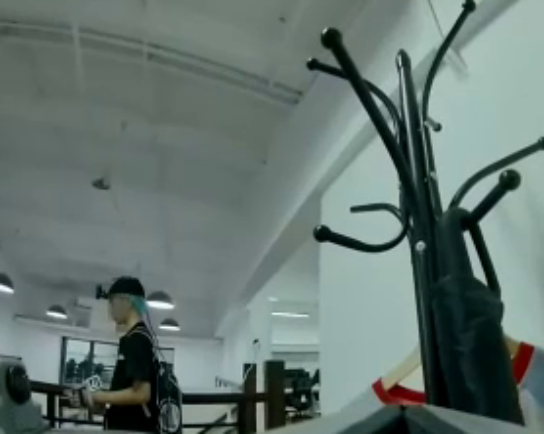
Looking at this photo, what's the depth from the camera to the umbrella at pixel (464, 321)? ~19.7 cm
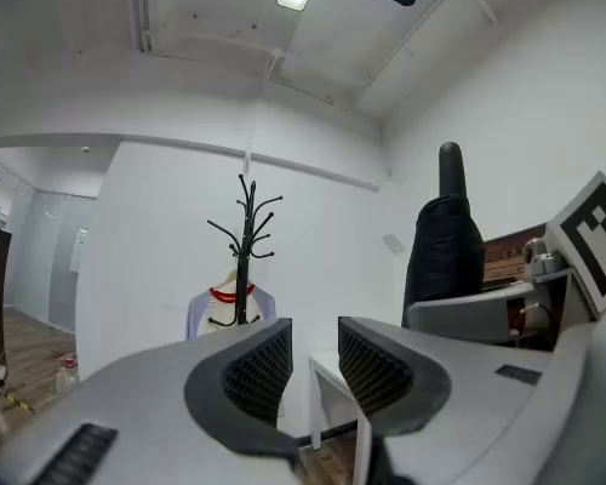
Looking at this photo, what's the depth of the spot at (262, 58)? ~146.4 cm
